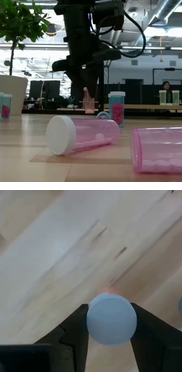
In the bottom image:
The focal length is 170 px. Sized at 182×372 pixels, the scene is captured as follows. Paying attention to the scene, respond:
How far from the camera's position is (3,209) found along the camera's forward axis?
164mm

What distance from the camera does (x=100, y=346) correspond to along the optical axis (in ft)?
0.556

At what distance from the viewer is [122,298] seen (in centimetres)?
8.4

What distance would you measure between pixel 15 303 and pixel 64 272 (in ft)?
0.194

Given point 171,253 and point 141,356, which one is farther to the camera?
point 171,253

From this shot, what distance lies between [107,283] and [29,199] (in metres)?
0.110

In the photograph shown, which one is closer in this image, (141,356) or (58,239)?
(141,356)

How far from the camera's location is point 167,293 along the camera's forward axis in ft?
0.538

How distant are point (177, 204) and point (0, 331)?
0.215m

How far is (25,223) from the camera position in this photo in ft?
0.538

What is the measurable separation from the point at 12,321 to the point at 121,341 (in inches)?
5.12

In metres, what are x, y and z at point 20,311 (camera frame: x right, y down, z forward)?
(-0.071, 0.031, 0.170)

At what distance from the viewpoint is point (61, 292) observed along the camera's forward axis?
0.167 metres

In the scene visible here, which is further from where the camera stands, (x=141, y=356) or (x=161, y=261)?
(x=161, y=261)

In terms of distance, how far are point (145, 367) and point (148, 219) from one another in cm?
13.3

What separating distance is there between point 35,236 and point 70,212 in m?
0.041

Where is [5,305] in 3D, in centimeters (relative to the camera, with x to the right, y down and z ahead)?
(-8.6, 2.5, 17.0)

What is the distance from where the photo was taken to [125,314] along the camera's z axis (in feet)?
0.273

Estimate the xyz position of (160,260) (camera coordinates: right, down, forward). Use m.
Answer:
(0.067, -0.020, 0.162)

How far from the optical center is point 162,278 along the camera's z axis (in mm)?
163

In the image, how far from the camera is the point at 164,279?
16.3 cm
